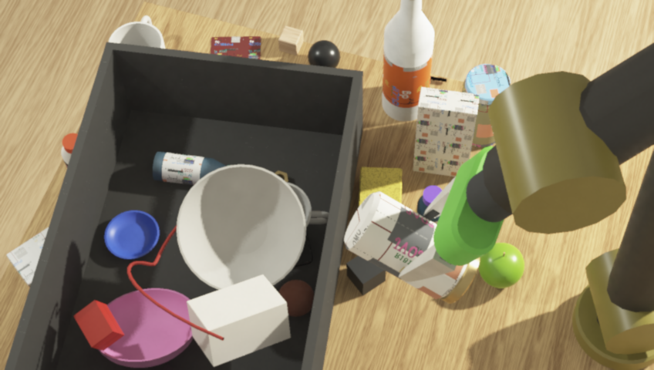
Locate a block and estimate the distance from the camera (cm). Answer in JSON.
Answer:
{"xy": [99, 325], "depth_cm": 161.6}

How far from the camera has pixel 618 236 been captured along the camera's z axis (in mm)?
1795

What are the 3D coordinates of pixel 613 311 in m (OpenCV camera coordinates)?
(0.394, 0.174, 1.596)

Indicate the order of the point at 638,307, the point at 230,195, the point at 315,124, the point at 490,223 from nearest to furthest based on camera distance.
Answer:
the point at 490,223 → the point at 638,307 → the point at 230,195 → the point at 315,124

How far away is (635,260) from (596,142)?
17.14 inches

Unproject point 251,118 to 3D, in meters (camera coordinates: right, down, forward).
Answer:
(-0.123, -0.109, 1.894)

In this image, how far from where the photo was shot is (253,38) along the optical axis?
6.566 feet

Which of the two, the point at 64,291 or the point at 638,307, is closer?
the point at 638,307

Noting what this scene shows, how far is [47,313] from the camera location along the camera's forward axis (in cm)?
163.2

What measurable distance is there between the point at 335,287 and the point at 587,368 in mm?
387

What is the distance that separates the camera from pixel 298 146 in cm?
188.7

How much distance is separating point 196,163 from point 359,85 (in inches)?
11.43

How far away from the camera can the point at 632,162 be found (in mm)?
1861

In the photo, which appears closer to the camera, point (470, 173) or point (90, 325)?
point (470, 173)

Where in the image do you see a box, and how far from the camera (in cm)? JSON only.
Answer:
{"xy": [444, 130], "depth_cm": 174.4}

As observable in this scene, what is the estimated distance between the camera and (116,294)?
176.1 centimetres

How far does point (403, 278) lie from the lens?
53.89 inches

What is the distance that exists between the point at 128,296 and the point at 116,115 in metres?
0.302

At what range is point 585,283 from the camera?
1756 millimetres
